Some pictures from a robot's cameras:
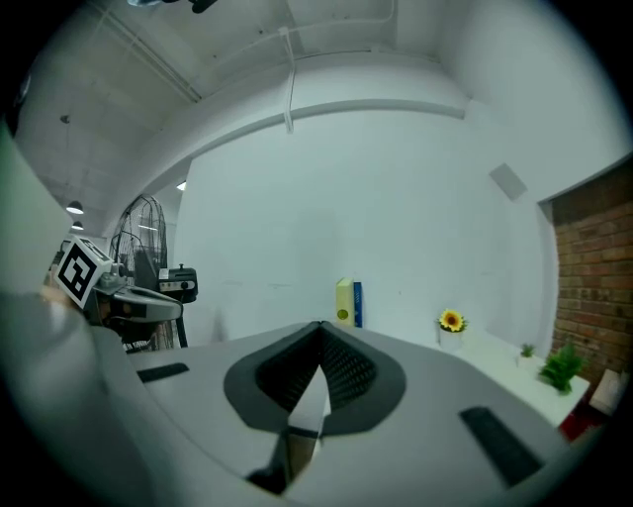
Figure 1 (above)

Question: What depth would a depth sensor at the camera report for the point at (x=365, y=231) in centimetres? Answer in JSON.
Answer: {"value_cm": 64.2}

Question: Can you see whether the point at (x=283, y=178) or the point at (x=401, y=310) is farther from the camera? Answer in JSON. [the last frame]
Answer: {"value": "point at (x=283, y=178)"}

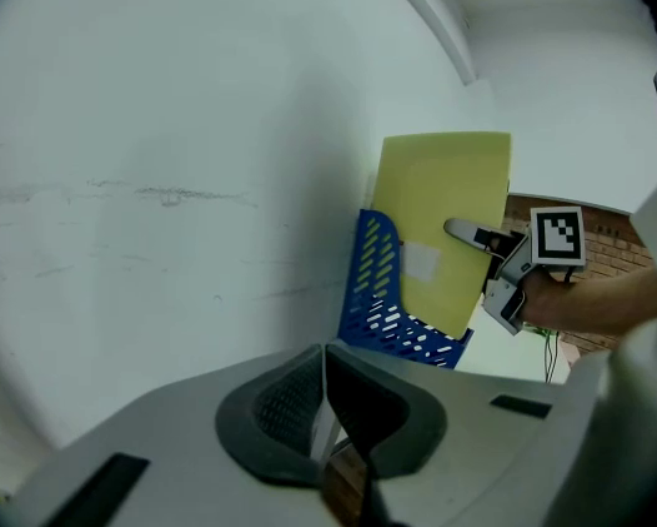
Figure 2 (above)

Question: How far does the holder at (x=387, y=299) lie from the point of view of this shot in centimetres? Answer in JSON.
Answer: {"value_cm": 33.5}

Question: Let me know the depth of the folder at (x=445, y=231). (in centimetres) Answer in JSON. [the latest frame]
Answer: {"value_cm": 26.7}

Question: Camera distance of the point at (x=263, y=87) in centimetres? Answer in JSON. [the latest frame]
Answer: {"value_cm": 20.7}

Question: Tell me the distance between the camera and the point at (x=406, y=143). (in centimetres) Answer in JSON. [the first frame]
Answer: {"value_cm": 63.8}

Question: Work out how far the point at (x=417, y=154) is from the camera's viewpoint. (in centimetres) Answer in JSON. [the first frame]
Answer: {"value_cm": 61.9}

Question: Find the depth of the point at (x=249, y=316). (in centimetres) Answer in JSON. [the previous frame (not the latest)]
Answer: {"value_cm": 72.1}

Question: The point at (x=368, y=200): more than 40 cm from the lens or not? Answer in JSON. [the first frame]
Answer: {"value": true}

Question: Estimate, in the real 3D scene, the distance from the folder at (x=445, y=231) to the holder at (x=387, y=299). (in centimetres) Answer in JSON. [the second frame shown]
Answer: {"value_cm": 15.3}

